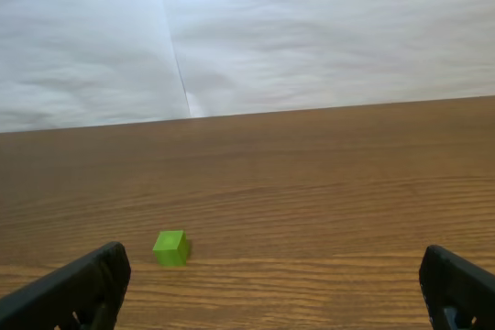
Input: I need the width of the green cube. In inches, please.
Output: 1.4
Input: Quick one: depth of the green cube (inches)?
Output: 12.0
